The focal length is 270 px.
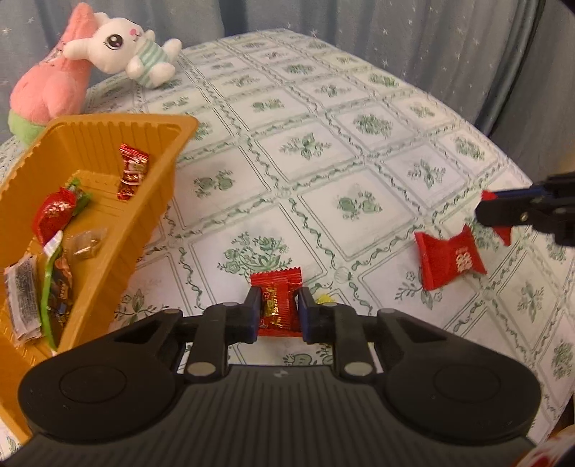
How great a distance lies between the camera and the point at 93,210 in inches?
8.70

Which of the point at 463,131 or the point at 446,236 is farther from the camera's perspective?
the point at 463,131

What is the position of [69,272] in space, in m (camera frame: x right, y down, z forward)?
(-0.181, 0.038, 0.174)

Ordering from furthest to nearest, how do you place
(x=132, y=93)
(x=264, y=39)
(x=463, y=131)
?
(x=264, y=39) → (x=132, y=93) → (x=463, y=131)

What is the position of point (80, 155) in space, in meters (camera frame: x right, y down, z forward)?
(-0.229, -0.082, 0.235)

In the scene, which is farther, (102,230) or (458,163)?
(458,163)

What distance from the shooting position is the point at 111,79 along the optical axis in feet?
1.408

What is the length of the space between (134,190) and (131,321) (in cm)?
12.0

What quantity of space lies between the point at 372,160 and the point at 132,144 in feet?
0.775

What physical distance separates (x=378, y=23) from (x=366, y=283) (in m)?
0.801

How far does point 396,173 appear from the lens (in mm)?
248

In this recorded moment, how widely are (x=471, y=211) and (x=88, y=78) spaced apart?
55.7 centimetres

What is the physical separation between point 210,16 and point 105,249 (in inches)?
23.16

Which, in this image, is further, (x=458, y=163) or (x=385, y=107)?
(x=385, y=107)

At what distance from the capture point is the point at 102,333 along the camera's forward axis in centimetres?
15.1

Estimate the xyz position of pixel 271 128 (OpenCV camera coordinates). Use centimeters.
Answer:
(-1.0, -11.0, 28.4)

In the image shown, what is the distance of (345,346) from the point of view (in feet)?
0.233

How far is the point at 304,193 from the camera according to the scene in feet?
0.761

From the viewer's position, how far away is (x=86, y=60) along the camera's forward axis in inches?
10.58

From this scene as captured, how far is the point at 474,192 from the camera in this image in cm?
23.6

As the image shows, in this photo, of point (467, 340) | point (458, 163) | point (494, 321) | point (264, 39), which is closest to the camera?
point (467, 340)

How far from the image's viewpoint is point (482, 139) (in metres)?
0.291

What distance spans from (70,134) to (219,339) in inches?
11.56
